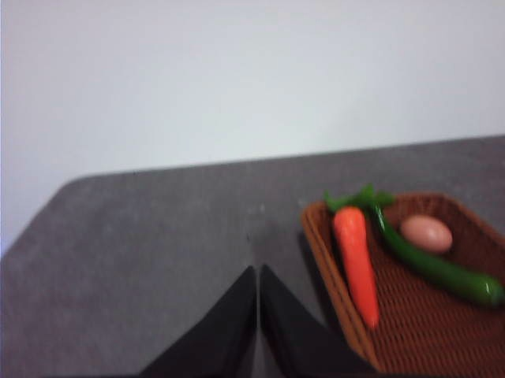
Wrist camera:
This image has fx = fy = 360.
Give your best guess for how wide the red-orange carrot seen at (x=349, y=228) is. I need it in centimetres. 2.7
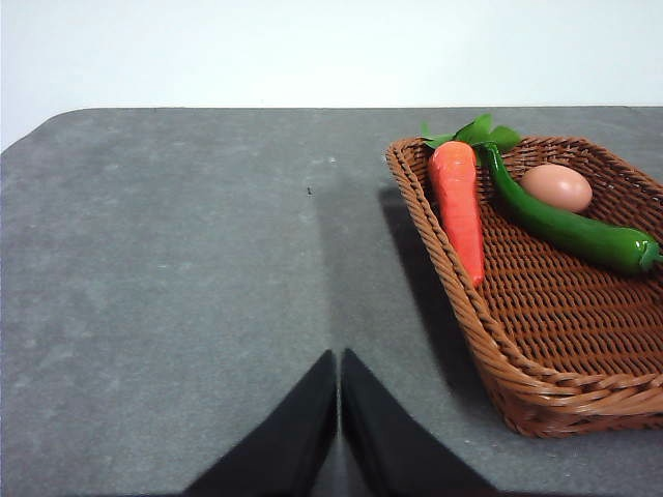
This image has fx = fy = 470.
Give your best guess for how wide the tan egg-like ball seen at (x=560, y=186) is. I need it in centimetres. 5.6
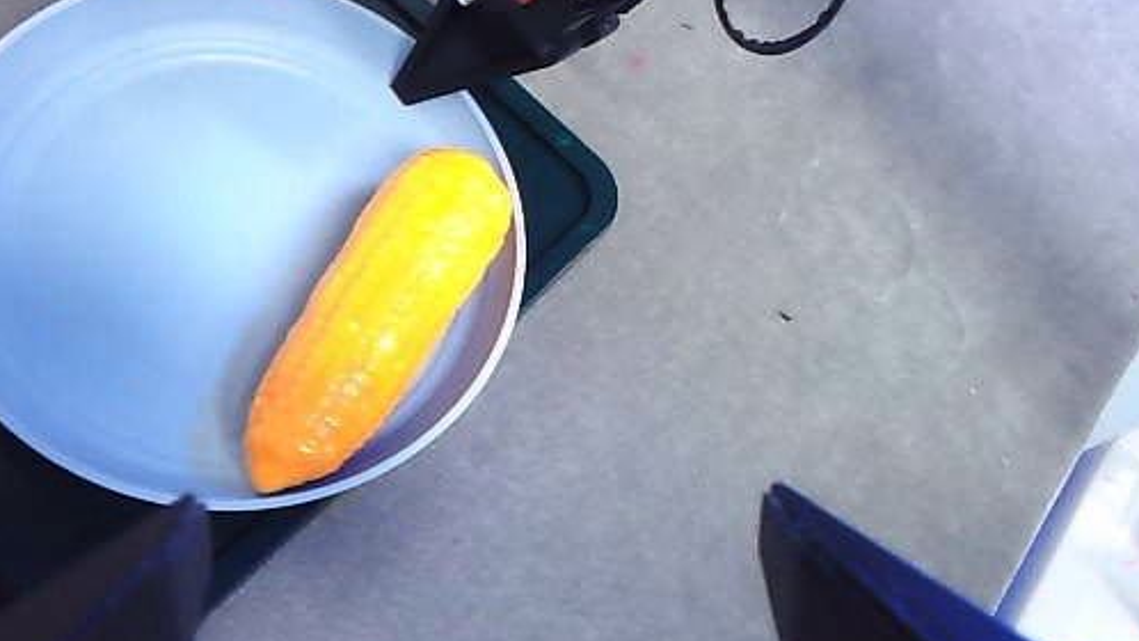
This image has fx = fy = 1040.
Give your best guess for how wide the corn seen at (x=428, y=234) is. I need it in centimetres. 4.4
